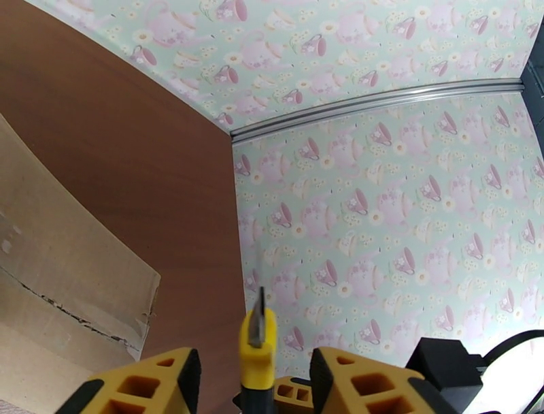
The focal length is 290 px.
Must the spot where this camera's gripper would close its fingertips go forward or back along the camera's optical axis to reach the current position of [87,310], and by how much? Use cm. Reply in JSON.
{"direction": "forward", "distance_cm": 5.1}

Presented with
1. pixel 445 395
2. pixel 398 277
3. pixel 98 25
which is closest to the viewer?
pixel 445 395

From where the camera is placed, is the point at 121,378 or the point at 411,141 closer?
the point at 121,378

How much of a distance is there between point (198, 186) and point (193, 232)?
100 millimetres

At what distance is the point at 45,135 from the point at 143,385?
335 mm

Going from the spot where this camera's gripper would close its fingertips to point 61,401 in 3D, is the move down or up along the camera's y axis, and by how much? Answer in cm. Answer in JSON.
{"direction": "down", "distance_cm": 5.6}

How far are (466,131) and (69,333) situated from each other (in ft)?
2.83

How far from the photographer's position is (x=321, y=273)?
68.9 cm

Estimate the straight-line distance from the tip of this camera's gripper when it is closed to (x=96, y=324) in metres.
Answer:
0.12

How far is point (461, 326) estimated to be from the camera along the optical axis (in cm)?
52.3

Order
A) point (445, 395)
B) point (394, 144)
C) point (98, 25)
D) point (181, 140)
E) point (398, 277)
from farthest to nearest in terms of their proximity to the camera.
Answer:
1. point (394, 144)
2. point (398, 277)
3. point (181, 140)
4. point (98, 25)
5. point (445, 395)

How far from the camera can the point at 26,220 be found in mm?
114

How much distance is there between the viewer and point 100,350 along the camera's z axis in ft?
0.46

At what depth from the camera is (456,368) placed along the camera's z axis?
0.10 meters

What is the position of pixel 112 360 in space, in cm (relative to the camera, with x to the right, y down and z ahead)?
(-9.2, 9.2, 14.6)

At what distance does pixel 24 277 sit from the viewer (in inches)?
4.17

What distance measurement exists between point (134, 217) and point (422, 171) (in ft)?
2.13

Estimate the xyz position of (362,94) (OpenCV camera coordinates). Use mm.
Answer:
(276, -317, 672)

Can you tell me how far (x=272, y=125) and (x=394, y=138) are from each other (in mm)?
335

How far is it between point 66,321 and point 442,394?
0.635 ft

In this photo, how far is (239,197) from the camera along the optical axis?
80.7 centimetres

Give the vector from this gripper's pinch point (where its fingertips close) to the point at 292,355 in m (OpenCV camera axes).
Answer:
(0.089, 0.318, 0.588)

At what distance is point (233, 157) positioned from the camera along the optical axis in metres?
0.75

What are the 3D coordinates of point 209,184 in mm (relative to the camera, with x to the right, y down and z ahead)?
(-105, -66, 623)

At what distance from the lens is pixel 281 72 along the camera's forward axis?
22.53 inches

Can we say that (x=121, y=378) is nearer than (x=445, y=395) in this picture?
Yes

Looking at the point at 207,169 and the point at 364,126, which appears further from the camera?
the point at 364,126
